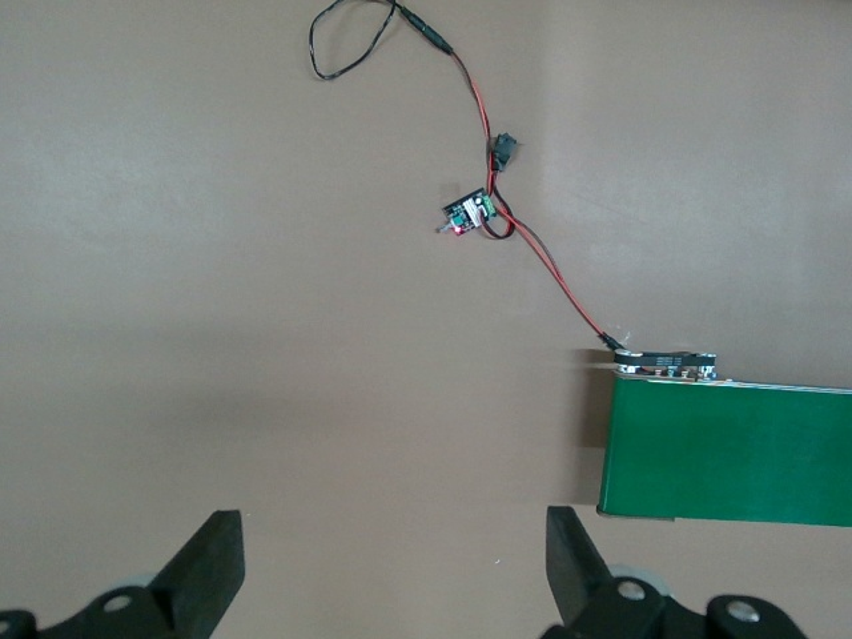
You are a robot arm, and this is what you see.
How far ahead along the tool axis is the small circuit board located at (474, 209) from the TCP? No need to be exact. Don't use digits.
forty-one centimetres
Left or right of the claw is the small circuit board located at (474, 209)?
right
